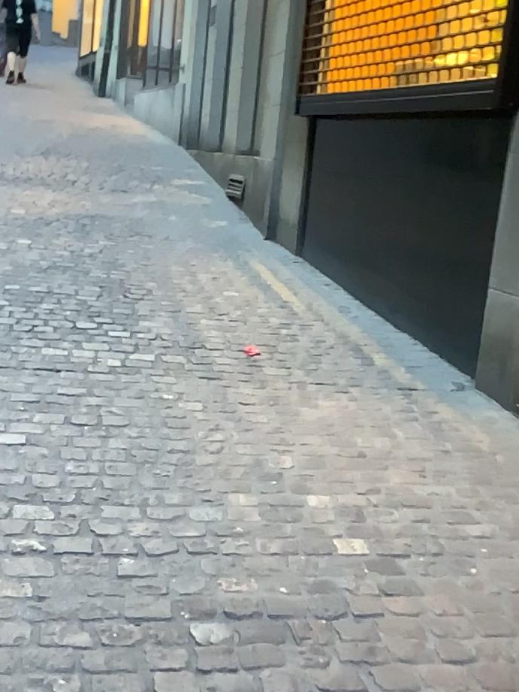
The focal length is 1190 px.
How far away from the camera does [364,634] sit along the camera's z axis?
8.06 feet

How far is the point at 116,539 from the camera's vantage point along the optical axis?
9.25 feet

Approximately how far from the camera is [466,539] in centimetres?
302

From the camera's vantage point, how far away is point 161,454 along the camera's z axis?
3.43 meters

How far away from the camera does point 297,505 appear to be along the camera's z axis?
315 centimetres

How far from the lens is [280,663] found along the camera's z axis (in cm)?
231

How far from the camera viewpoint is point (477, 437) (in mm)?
3880

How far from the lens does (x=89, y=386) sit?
13.1 feet

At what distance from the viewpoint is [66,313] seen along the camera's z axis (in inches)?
195
